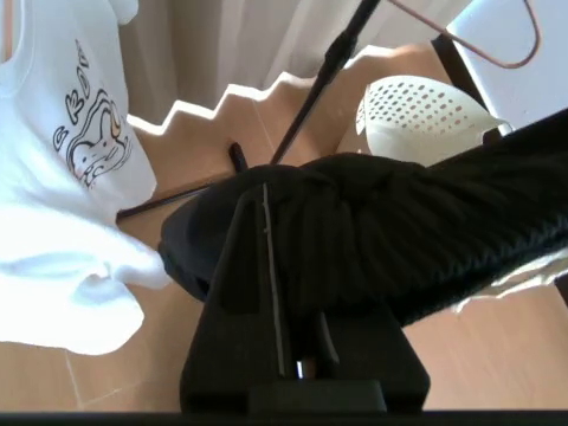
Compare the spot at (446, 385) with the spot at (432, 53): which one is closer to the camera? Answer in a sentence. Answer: It's the spot at (446, 385).
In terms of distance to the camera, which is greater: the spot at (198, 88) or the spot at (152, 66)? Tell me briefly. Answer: Probably the spot at (198, 88).
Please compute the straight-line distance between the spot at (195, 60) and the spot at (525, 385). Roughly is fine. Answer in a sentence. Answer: It comes to 1.5 m.
